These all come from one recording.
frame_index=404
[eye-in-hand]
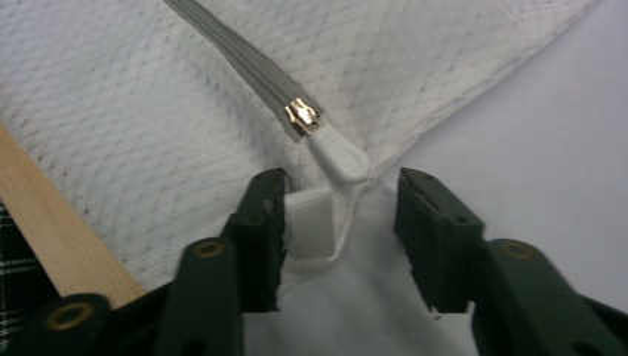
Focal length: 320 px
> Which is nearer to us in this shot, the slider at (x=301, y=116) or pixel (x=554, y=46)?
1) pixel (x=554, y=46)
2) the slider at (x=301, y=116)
2
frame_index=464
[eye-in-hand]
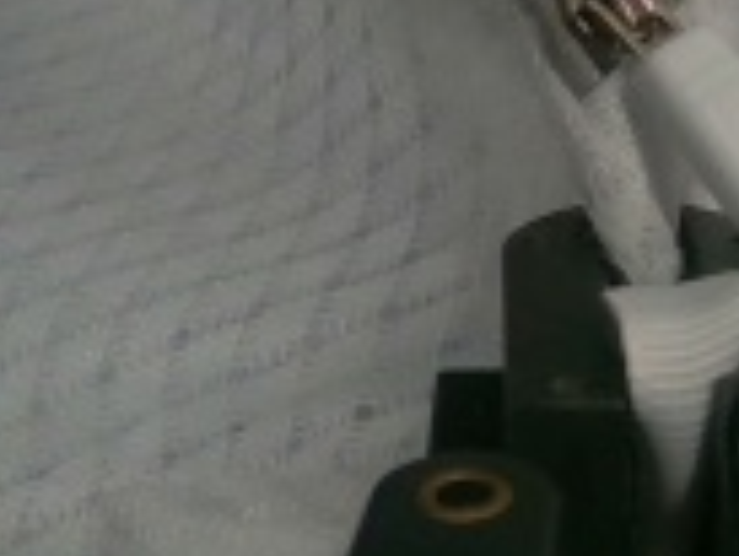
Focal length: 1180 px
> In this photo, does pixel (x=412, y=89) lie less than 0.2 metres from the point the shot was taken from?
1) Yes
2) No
1
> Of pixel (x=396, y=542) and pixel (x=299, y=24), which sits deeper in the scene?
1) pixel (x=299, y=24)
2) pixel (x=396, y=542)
1
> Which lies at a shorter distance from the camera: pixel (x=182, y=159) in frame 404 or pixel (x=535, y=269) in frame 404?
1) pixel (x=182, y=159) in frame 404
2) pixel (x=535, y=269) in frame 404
2
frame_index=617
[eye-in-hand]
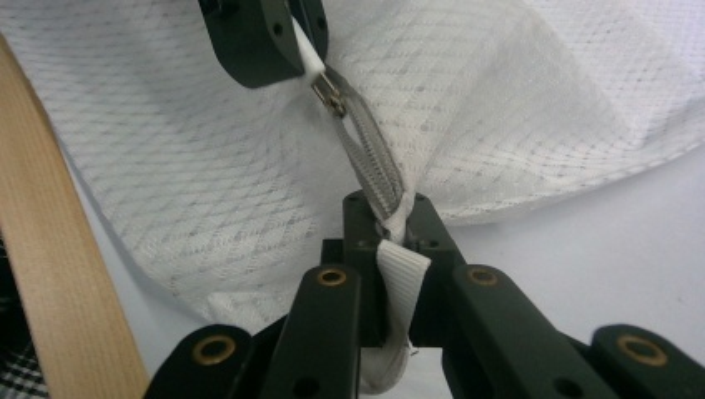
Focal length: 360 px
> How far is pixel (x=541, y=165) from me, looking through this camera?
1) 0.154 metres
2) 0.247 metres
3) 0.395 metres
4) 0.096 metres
1
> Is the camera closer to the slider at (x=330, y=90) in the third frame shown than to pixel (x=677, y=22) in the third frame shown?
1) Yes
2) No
1
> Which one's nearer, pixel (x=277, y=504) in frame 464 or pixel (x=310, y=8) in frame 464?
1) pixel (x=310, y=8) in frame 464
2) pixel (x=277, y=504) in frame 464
2
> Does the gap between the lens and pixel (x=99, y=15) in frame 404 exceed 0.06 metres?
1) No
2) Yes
2
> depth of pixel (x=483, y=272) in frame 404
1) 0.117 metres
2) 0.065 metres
2
